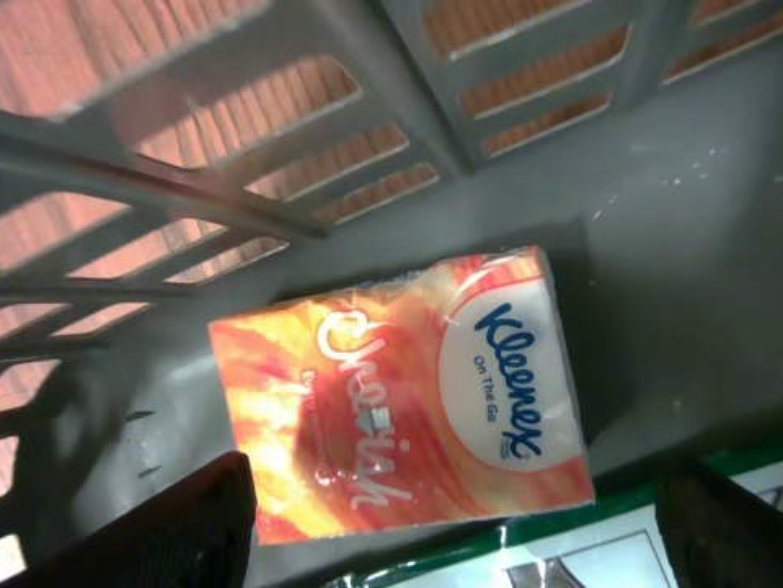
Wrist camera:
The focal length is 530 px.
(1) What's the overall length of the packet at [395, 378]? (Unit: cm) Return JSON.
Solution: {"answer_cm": 7.0}
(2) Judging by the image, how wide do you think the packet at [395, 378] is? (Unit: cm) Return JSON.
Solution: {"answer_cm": 4.9}
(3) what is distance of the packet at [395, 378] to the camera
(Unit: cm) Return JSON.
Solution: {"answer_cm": 10.5}
